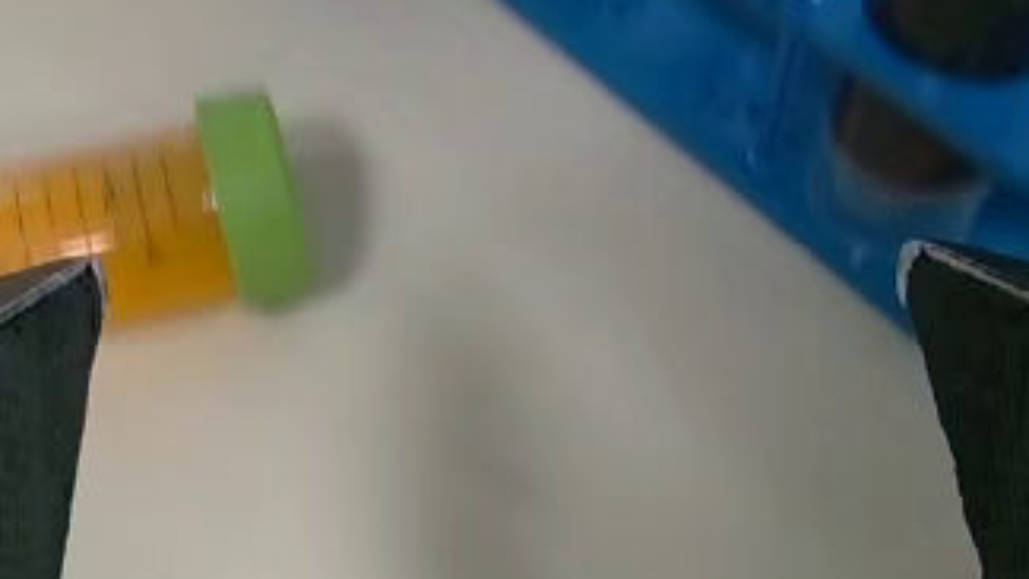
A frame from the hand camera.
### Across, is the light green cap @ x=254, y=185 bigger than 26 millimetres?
no

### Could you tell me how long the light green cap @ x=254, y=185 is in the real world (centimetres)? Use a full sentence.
End to end, the light green cap @ x=254, y=185 spans about 3.3 centimetres.

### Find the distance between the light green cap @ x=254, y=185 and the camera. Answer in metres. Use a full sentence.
The range from the camera to the light green cap @ x=254, y=185 is 0.183 metres.

